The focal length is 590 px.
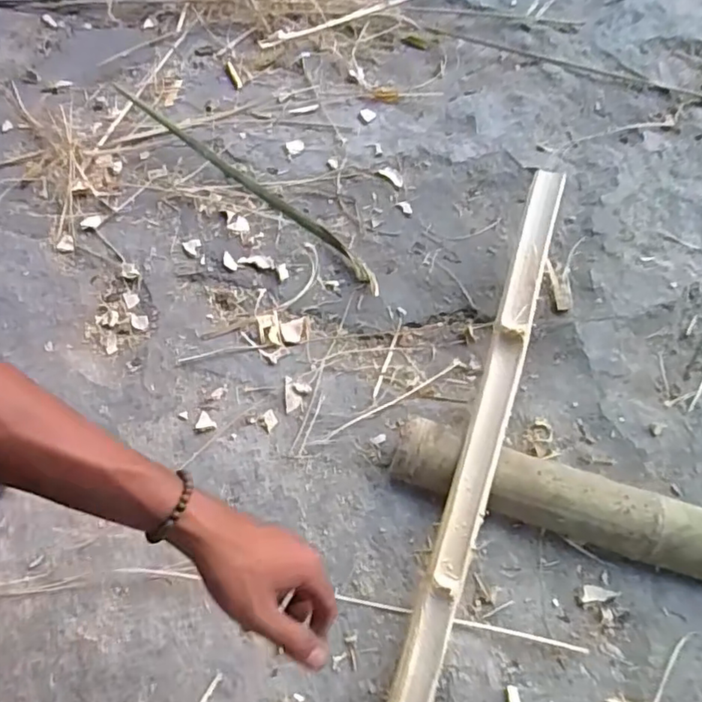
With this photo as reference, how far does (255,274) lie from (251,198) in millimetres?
129

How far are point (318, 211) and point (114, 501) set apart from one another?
56.8 centimetres

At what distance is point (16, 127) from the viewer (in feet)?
2.88

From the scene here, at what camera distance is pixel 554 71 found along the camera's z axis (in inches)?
39.87

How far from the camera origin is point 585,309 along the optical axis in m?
0.78

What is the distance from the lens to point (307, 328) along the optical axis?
74.8 centimetres

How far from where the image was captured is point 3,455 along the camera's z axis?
32.8cm

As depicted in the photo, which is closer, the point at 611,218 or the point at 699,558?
the point at 699,558

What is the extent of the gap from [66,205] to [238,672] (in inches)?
25.93

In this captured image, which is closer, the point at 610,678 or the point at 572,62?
the point at 610,678

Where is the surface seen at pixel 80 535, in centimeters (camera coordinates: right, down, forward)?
(-29.7, 20.2, 61.0)

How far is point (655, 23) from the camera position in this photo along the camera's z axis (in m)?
1.08

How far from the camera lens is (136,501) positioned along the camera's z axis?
357mm

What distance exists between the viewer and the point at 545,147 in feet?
3.00

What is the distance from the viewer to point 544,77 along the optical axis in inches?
39.65

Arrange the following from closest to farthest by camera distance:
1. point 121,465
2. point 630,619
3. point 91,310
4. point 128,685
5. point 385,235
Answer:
point 121,465 → point 128,685 → point 630,619 → point 91,310 → point 385,235

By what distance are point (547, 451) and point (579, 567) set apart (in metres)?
0.13

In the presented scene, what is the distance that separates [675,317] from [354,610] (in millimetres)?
546

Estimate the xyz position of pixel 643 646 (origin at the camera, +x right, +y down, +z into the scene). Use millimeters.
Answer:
(286, 293, 607)

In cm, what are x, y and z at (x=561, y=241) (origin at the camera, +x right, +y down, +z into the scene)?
(28.3, -14.9, 83.6)

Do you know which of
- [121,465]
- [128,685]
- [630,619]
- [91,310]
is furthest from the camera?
[91,310]

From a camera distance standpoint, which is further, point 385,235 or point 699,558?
point 385,235

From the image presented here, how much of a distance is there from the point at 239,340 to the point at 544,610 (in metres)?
0.45
